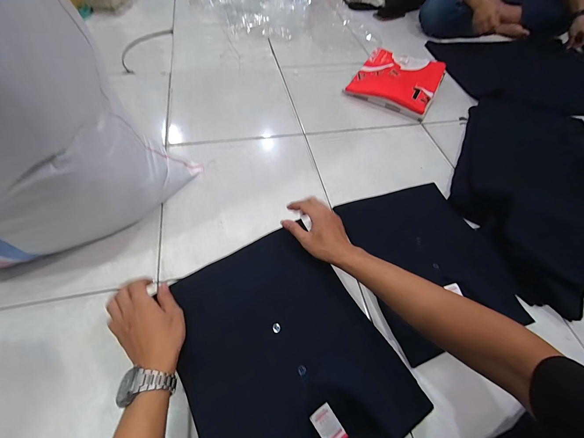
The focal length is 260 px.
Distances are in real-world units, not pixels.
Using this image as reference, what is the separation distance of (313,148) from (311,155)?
1.16 inches

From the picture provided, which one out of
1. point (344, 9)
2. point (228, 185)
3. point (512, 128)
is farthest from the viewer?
point (344, 9)

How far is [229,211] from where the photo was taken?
2.063 feet

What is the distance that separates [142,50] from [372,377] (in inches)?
48.81

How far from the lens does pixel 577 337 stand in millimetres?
504

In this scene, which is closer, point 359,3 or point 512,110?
point 512,110

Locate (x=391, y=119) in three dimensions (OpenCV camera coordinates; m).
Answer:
(0.327, -0.327, 0.863)

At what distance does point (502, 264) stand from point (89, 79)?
32.90 inches

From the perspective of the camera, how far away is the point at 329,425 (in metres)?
0.350

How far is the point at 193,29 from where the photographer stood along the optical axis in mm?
1083

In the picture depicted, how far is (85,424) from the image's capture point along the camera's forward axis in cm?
39.6

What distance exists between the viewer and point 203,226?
601 mm

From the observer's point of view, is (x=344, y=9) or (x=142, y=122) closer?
(x=142, y=122)

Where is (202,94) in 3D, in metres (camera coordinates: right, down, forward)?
(-0.335, -0.468, 0.984)

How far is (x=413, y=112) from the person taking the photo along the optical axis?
852mm

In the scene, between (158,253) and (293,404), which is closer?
(293,404)

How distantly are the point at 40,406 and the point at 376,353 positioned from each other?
0.525 meters

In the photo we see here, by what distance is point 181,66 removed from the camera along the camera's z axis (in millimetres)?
988

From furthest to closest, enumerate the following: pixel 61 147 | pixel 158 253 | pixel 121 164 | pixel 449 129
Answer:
pixel 449 129 > pixel 158 253 > pixel 121 164 > pixel 61 147

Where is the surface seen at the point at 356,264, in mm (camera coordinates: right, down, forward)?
(104, 73, 424)

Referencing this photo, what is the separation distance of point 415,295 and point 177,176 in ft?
1.862

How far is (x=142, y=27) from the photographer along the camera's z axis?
3.786 feet

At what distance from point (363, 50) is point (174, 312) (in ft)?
4.015
